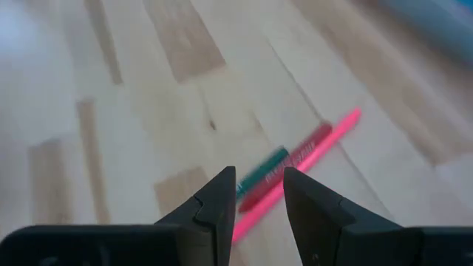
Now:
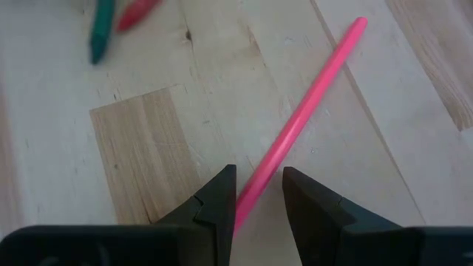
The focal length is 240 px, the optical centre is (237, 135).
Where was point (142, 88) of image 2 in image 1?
[185, 165]
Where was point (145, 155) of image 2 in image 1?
hidden
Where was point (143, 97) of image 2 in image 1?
[186, 170]
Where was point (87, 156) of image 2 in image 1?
hidden
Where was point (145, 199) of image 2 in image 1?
hidden
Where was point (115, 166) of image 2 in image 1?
hidden
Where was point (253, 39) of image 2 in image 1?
[256, 121]
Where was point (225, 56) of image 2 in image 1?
[238, 136]
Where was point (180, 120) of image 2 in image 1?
hidden
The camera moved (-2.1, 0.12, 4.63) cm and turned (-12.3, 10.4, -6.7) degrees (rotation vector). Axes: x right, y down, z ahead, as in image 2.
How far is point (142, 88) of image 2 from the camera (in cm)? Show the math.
In image 1: (185, 165)
Lens distortion: small
Corrected for the turn = (185, 165) rotated by (12.3, -10.4, 6.7) degrees = (137, 104)
Shift in y = 104 − 88 = 16 px
Pixels from centre = 104 − 135 = -31 px
Depth = (focal length × move down − pixels from centre × move ahead) / shift = (240 × 0.12 − (-31) × 4.63) / 16 = (28.8 − (-143.53)) / 16 = 172.33 / 16 = 10.8 cm
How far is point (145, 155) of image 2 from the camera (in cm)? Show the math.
In image 1: hidden, so can't triangulate
Depth by eye ≈ 9.7 cm
